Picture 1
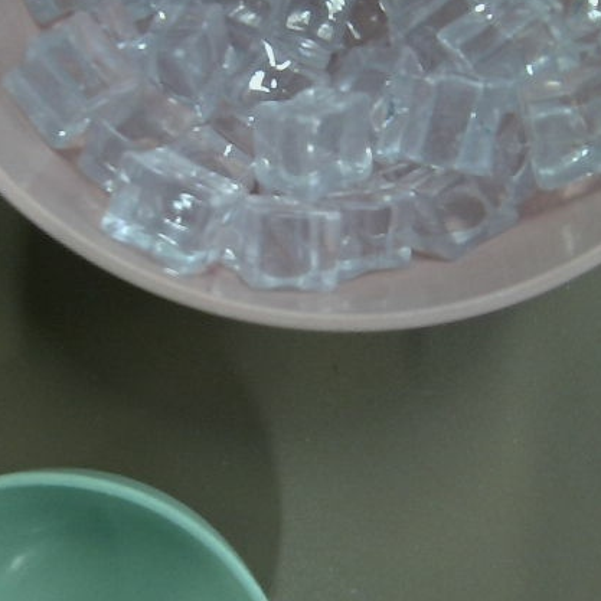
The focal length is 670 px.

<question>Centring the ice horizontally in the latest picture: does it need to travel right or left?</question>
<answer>Right</answer>
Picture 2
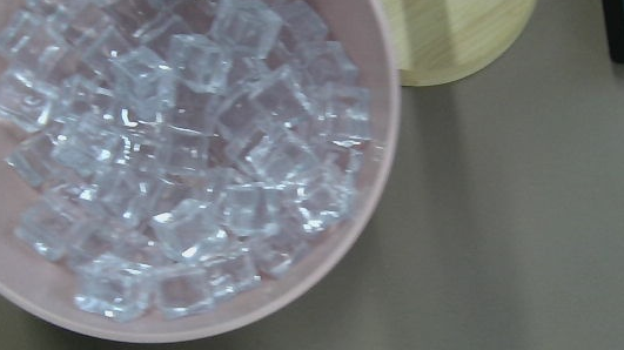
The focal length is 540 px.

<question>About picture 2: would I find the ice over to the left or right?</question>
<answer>Left</answer>
